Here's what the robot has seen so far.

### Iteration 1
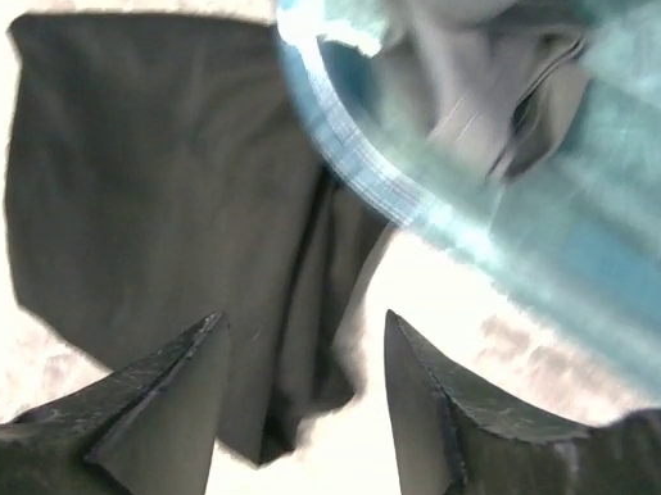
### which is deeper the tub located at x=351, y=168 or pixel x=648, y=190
Pixel x=648, y=190.

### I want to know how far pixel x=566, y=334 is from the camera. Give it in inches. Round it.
Roughly 8 in.

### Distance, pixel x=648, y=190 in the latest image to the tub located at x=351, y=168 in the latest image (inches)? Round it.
Roughly 5 in.

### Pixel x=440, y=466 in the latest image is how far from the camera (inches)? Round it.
Roughly 3 in.


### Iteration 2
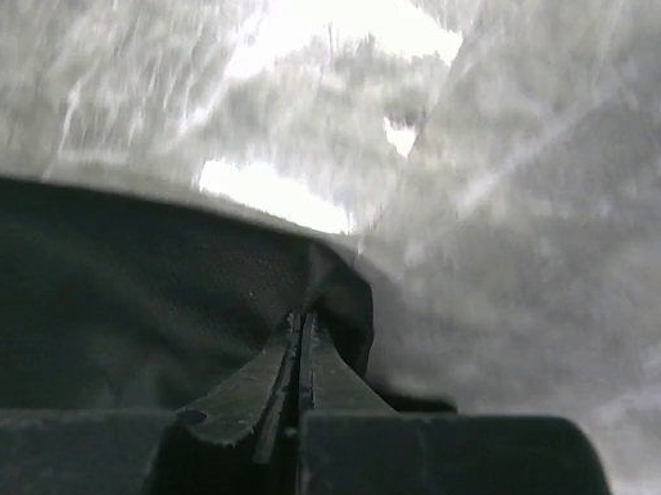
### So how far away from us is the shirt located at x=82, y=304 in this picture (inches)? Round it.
Roughly 8 in.

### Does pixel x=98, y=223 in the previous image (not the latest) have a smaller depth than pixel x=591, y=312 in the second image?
No.

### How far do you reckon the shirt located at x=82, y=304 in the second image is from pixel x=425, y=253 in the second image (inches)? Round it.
Roughly 5 in.

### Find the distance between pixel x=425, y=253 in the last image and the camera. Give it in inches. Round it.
Roughly 6 in.

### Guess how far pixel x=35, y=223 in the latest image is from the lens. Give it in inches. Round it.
Roughly 7 in.

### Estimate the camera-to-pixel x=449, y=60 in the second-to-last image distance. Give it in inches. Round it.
Roughly 6 in.

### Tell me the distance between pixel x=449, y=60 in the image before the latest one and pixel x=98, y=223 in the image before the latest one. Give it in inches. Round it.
Roughly 10 in.

